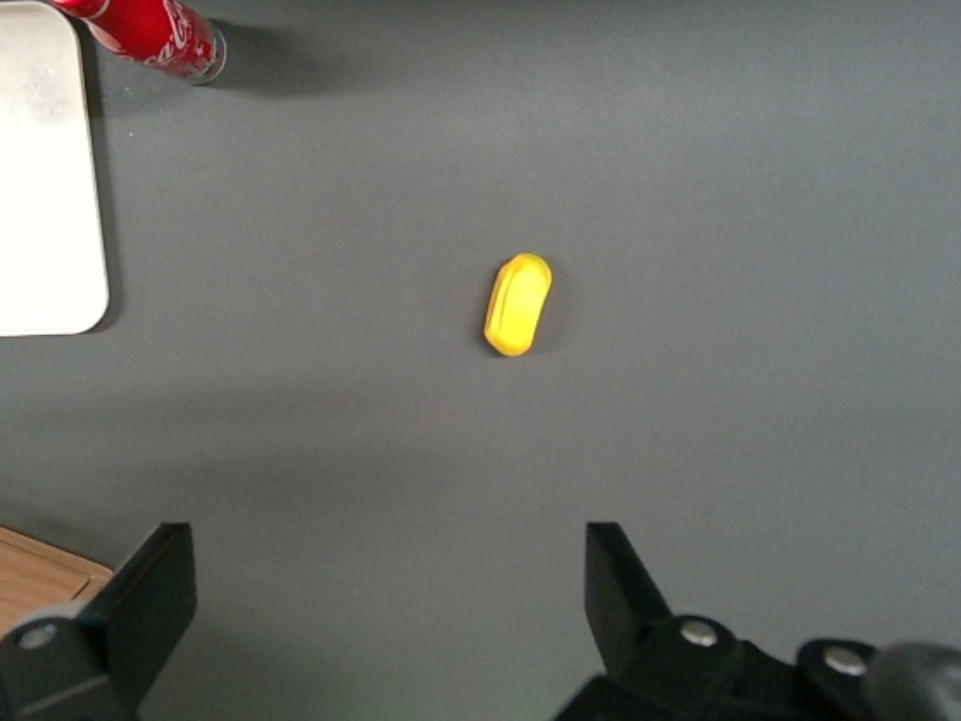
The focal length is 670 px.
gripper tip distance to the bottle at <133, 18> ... 36.6 cm
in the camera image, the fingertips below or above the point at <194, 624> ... above
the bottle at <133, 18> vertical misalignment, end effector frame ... 19.4 cm up
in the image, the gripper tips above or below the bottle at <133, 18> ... below
